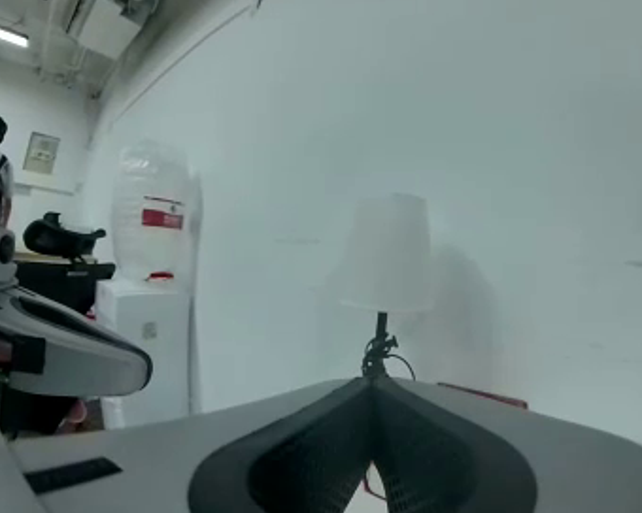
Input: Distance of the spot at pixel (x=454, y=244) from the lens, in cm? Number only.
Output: 49.4
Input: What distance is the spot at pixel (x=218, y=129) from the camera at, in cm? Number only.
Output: 108.3
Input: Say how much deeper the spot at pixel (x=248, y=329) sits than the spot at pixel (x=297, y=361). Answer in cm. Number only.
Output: 13.0
